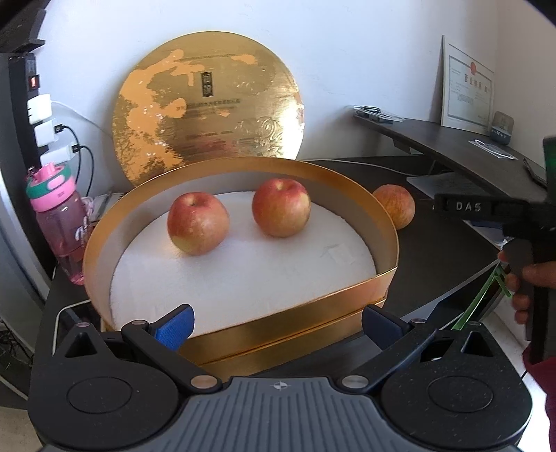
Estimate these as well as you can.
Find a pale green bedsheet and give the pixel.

not visible

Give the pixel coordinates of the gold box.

(379, 277)

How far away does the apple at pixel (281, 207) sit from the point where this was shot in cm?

31.5 centimeters

